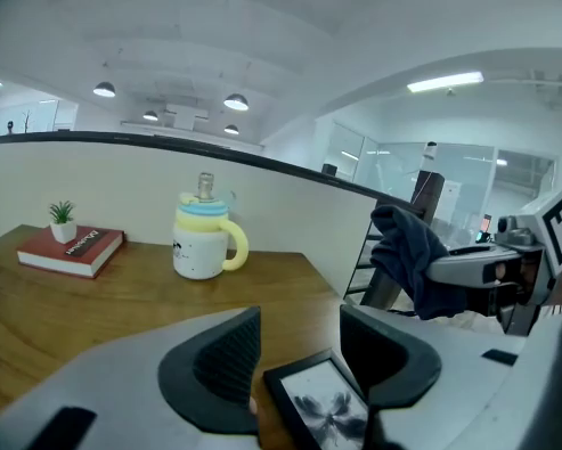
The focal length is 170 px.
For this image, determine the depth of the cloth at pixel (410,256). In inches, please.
Around 6.1 inches.
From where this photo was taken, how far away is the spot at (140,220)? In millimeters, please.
Around 397 millimeters.
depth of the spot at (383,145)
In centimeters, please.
Around 336.0 centimeters.
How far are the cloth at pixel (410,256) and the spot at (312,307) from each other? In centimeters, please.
Around 24.1 centimeters.
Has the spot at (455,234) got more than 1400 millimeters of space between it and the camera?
Yes.
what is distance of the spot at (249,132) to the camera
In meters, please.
Around 5.194 meters.
